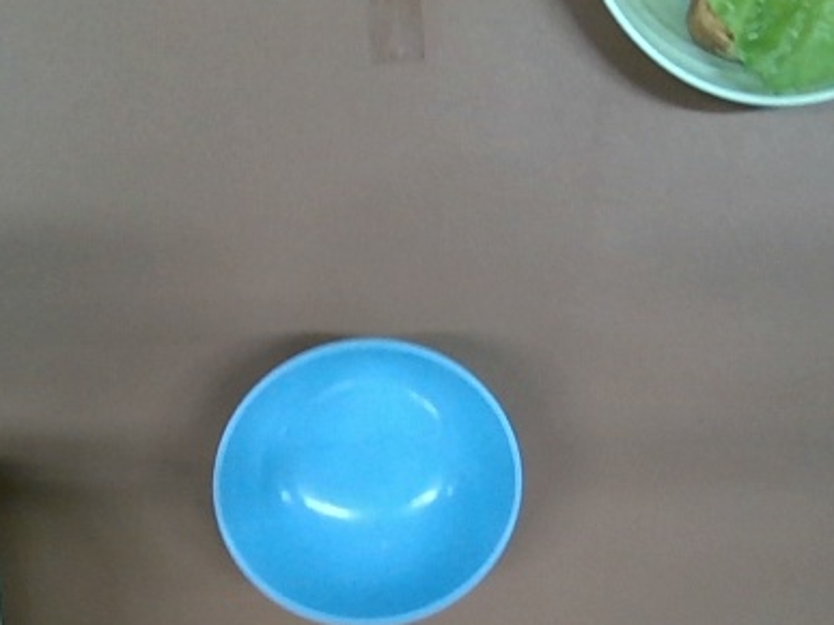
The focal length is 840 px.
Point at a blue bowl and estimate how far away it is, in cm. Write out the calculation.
Location: (369, 473)
Edges: (214, 483), (520, 483)
Size in the image = 520 - 214 = 306 px
Real size ~ 13.5 cm
Distance = focal length * real size / size in the image = 840 * 13.5 / 306 = 37.1 cm
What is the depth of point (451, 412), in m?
0.390
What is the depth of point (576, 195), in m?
0.386
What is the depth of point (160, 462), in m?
0.409
